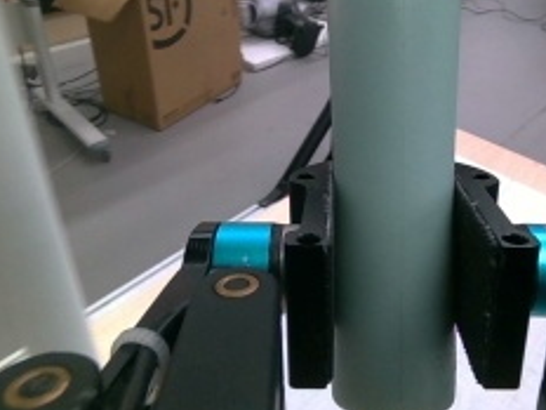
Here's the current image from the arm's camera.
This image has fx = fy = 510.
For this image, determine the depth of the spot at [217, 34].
200 centimeters.
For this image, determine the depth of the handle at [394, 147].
8 centimeters.
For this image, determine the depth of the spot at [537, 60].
275 centimeters.
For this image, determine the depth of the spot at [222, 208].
161 centimeters.
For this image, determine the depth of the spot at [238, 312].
7 centimeters.
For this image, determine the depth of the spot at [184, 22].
184 centimeters.
